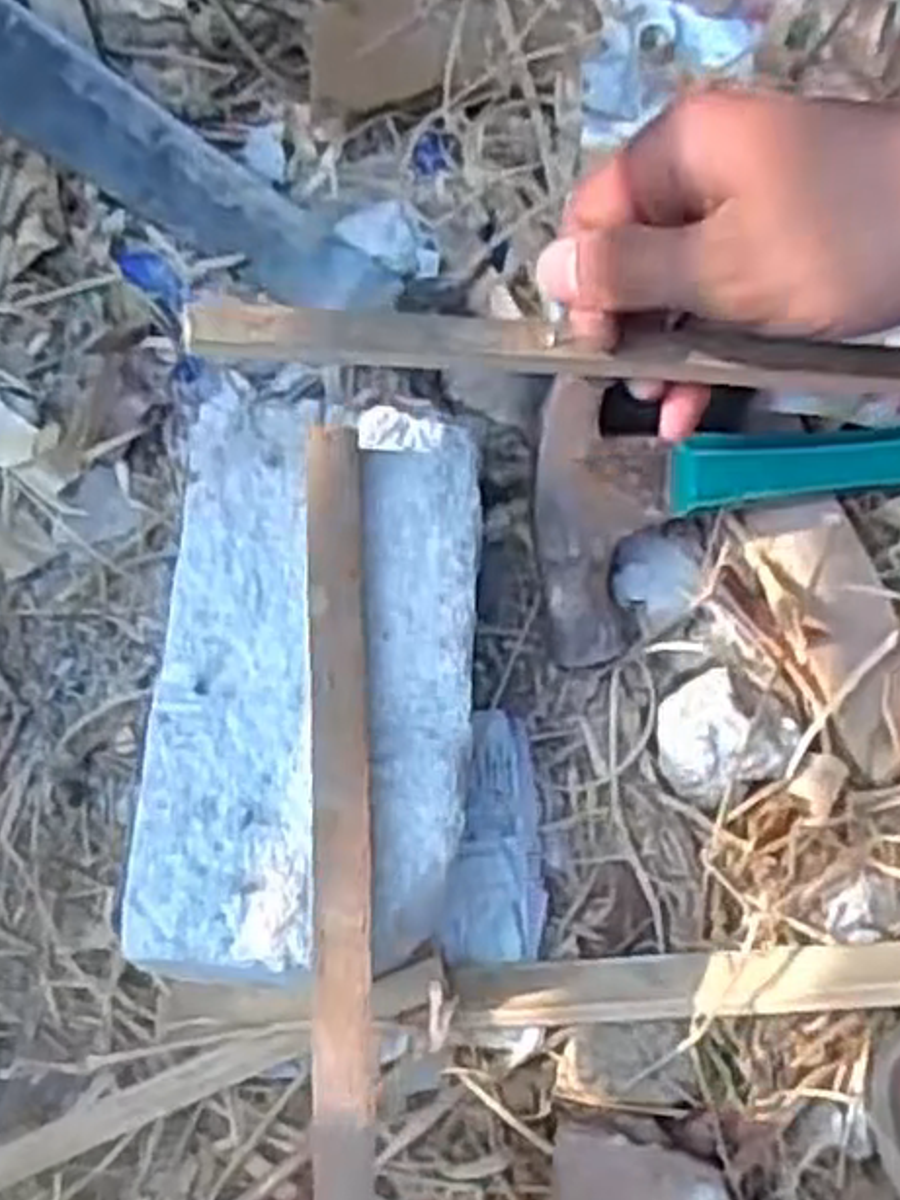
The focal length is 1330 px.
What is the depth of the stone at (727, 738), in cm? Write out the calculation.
Edges: (665, 784), (793, 720)
Physical size ≈ 5.0 cm
Size in the image = √((793 - 665)² + (784 - 720)²) = 143 px
Depth = focal length · physical size / size in the image = 1330 · 5.0 / 143 = 46.5 cm
